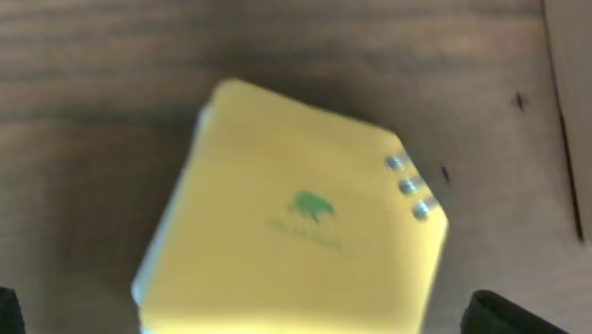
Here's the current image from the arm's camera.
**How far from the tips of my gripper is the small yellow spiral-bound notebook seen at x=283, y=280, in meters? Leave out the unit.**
0.04

